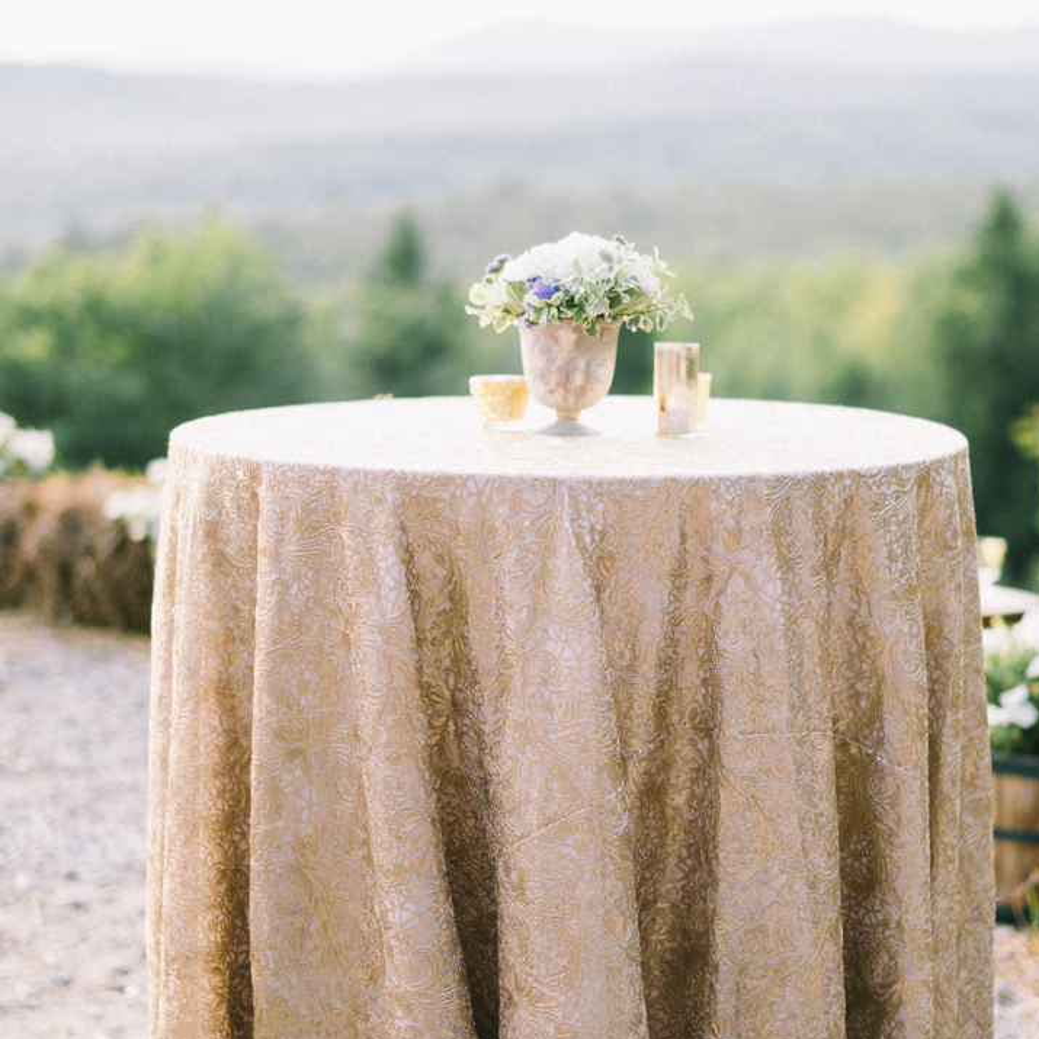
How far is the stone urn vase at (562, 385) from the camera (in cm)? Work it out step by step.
Endpoints: (568, 321), (568, 435)
True size ≈ 19.5 cm
Size in the image = 435 - 321 = 114 px
Focal length ≈ 1440 px
Depth = focal length × true size / size in the image = 1440 × 19.5 / 114 = 246.3 cm
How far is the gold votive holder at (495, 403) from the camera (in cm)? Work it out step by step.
Endpoints: (469, 392), (529, 392)
True size ≈ 10.5 cm
Size in the image = 529 - 469 = 60 px
Depth = focal length × true size / size in the image = 1440 × 10.5 / 60 = 252.0 cm
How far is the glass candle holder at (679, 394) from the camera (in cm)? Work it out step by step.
Endpoints: (676, 342), (674, 435)
True size ≈ 15.8 cm
Size in the image = √((676 - 674)² + (435 - 342)²) = 93 px
Depth = focal length × true size / size in the image = 1440 × 15.8 / 93 = 244.6 cm
